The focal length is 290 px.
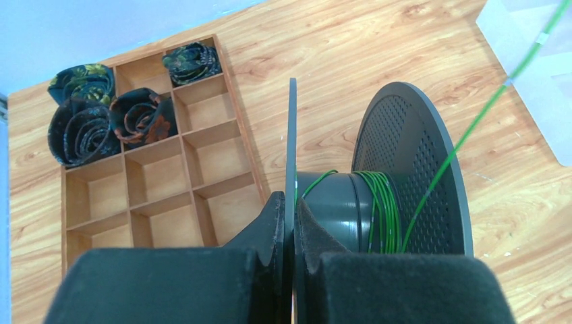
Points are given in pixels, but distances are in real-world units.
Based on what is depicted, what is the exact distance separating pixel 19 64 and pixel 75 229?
345 millimetres

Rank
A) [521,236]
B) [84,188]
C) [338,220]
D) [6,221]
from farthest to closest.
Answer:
[6,221] → [84,188] → [521,236] → [338,220]

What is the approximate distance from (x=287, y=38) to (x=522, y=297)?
51.3 centimetres

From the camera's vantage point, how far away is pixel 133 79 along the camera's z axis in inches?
19.77

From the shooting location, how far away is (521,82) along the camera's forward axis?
434 millimetres

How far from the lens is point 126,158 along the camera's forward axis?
16.02 inches

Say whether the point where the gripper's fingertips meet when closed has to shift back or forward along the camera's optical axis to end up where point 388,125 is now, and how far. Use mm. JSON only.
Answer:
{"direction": "forward", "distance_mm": 33}

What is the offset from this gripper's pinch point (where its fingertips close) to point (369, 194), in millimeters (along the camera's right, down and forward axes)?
(46, -2, 19)

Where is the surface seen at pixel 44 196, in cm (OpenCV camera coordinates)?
(-38.0, 4.9, 44.2)

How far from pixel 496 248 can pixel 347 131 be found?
0.25 meters

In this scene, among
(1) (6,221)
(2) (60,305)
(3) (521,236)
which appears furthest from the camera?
(1) (6,221)

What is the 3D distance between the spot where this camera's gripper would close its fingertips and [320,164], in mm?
283

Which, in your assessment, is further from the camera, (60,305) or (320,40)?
(320,40)

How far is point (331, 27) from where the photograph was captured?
52.8 centimetres

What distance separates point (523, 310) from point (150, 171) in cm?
52.1

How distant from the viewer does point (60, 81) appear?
444mm

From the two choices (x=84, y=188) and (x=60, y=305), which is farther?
(x=84, y=188)

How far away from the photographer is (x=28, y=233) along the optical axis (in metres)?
0.42

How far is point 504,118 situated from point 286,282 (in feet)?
1.58

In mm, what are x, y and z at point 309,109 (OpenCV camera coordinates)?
(29, -89, 465)

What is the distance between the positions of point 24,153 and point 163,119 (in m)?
0.28

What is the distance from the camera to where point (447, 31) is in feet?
1.65

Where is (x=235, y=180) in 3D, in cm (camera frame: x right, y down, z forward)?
(-7.6, 2.1, 39.5)

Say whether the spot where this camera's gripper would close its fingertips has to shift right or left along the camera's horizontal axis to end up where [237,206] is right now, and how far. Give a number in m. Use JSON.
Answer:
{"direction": "left", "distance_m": 0.075}

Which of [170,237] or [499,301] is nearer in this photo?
[499,301]

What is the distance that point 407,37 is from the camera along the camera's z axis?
1.659 feet

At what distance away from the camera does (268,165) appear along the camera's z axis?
0.43 m
